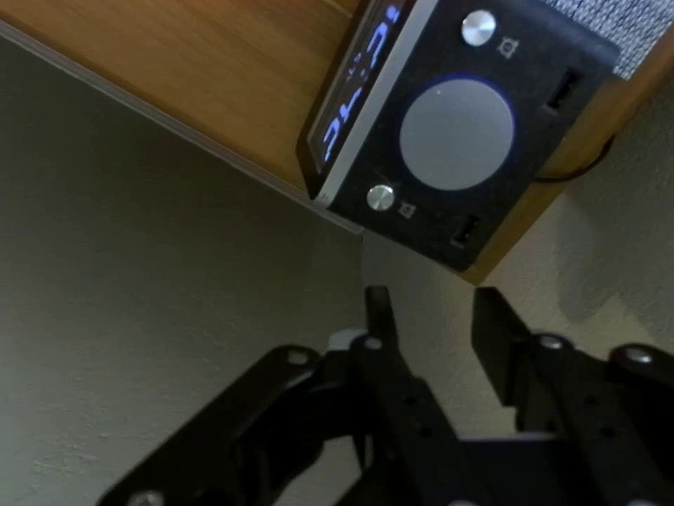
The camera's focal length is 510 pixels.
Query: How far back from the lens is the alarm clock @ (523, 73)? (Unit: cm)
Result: 17.1 cm.
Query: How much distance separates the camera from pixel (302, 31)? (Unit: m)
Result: 0.229 m.
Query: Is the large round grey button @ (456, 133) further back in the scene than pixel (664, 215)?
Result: No.
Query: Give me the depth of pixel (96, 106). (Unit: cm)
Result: 65.7 cm.
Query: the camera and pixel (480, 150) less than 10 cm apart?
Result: No.
